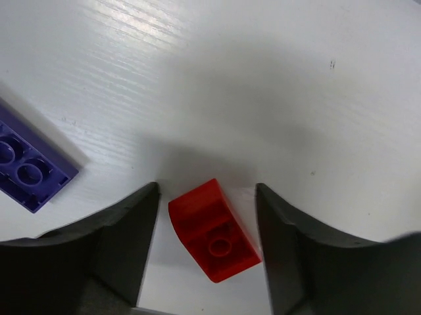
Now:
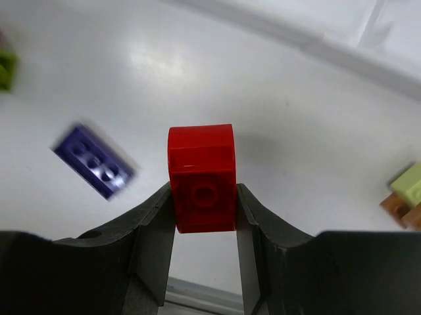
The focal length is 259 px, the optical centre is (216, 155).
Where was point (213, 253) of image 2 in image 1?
[201, 279]
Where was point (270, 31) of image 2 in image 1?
out of view
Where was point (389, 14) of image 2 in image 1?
out of view
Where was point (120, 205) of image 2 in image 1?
[61, 216]
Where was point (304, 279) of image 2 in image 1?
on the gripper
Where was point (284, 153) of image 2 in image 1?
[315, 146]
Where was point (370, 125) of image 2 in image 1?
out of view
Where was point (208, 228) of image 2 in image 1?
moved
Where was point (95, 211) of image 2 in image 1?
[20, 225]
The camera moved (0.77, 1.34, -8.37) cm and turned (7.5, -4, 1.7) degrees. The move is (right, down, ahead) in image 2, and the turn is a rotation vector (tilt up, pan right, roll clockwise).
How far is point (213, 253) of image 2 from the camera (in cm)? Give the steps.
In image 1: (201, 279)
Lens distortion: small
Corrected for the turn = (201, 279) rotated by (-7.5, 4, -1.7) degrees = (223, 324)
Parallax in y = 324 - 253 = 71 px
Pixels from centre = 324 - 155 = 169 px
Depth = (focal length · move down - pixels from centre · move ahead) / parallax = (259 · 1.34 - 169 · (-8.37)) / 71 = (347.06 - (-1414.53)) / 71 = 1761.59 / 71 = 24.8 cm
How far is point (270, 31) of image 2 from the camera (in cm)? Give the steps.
In image 1: out of view, so can't triangulate
Depth by eye ≈ 20.2 cm
